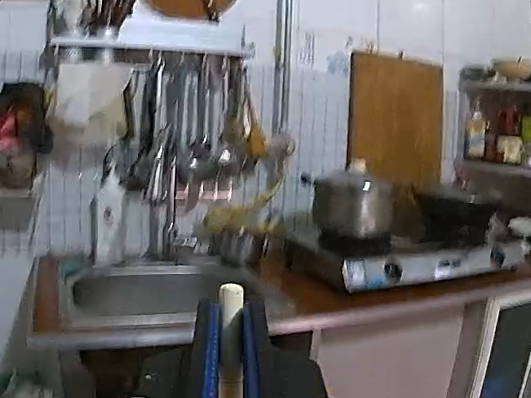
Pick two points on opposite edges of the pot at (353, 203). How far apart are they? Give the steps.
True size ≈ 23.8 cm
Edges: (310, 214), (393, 192)
Size in the image = sqrt((393 - 310)^2 + (214 - 192)^2) = 86 px
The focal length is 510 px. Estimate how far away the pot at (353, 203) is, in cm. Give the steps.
Distance = focal length * true size / size in the image = 510 * 23.8 / 86 = 141.1 cm
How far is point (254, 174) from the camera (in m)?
1.584
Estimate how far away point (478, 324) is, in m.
1.310
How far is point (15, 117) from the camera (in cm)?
129.4
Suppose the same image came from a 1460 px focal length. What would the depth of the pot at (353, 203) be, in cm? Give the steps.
Distance = focal length * true size / size in the image = 1460 * 23.8 / 86 = 404.0 cm
